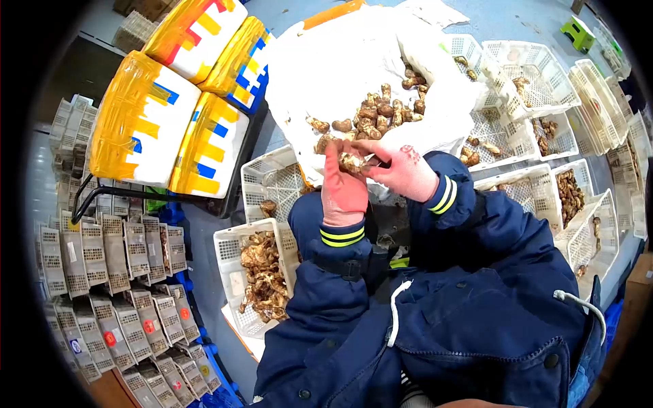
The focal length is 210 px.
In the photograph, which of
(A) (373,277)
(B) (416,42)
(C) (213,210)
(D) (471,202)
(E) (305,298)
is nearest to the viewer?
(D) (471,202)

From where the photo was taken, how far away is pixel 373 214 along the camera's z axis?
0.89m

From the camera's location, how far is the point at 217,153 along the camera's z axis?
2.599ft

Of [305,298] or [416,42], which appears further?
[416,42]

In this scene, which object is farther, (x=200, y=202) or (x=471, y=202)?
(x=200, y=202)

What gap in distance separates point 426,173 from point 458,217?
0.08 meters

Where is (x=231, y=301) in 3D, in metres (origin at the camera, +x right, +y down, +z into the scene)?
(-0.467, 0.411, 0.725)

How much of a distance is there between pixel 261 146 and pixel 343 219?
98.0 centimetres

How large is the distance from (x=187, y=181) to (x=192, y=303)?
1.09 m

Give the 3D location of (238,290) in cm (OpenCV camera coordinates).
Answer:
(-45.7, 38.2, 78.6)

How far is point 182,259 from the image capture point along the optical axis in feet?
3.29

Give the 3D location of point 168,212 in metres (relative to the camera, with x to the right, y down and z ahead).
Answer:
(-1.319, 0.065, 1.179)

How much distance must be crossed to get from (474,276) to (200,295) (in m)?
1.62

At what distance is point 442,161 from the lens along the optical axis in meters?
0.43

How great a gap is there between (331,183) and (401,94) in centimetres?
41.5

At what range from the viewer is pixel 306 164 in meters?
0.52

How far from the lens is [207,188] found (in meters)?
0.79

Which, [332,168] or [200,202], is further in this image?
[200,202]

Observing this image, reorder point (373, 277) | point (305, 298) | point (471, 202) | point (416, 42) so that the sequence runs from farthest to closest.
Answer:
point (416, 42) → point (373, 277) → point (305, 298) → point (471, 202)

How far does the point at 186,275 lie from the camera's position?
119.0 centimetres

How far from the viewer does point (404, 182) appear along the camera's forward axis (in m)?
0.29

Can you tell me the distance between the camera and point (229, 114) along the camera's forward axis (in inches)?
30.80

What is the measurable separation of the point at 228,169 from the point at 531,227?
1.09 meters
